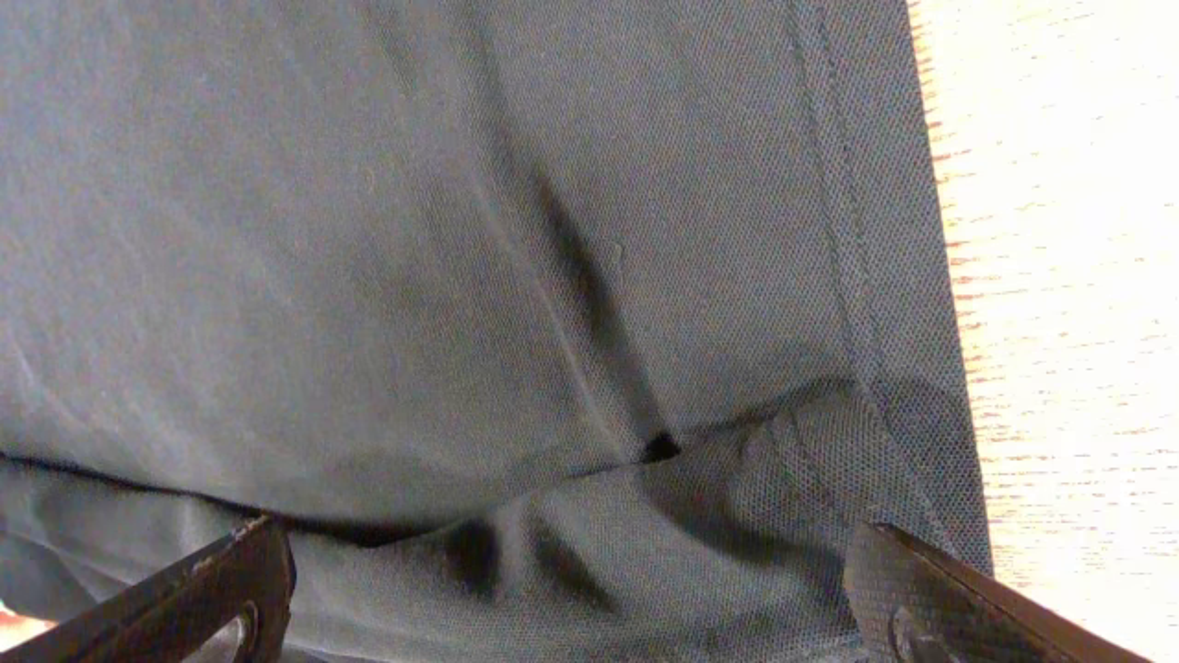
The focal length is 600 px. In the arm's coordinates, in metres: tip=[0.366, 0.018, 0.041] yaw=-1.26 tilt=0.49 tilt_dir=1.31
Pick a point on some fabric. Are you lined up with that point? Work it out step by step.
Fabric: at (476, 282)
Spot straight below the gripper: (670, 446)
Offset right in the picture: about -0.055 m
Offset up in the picture: about 0.035 m
Picture right, in the arm's axes = (cos(yaw), sin(yaw)) = (cos(-1.26), sin(-1.26)) = (0.306, -0.952)
Picture up, in the arm's axes = (-sin(yaw), cos(yaw)) = (0.952, 0.306)
Move = offset right * picture right + offset up * picture up = -0.055 * (0.306, -0.952) + 0.035 * (0.952, 0.306) = (0.016, 0.063) m
Goal = tip + move = (0.366, 0.018) + (0.016, 0.063) = (0.382, 0.081) m
Distance to move = sqrt(0.016^2 + 0.063^2) = 0.065 m
Lined up (within 0.02 m)? 0.065 >= 0.02, so no
